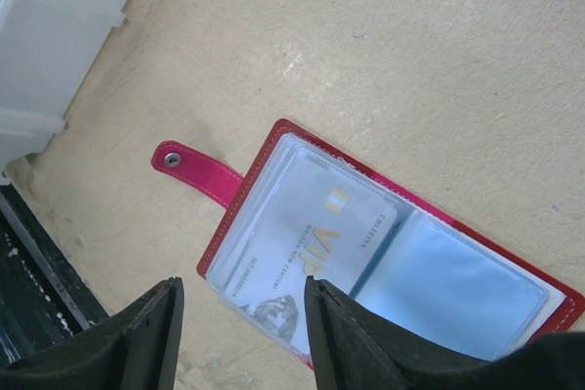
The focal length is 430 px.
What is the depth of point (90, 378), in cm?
6.1
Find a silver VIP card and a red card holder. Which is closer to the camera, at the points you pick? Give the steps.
Silver VIP card: at (318, 217), depth ≈ 20.8 cm
Red card holder: at (179, 161), depth ≈ 24.0 cm
Compare the depths: 20.8 < 24.0
Answer: silver VIP card
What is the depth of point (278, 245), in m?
0.22
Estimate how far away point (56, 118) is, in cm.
30.9
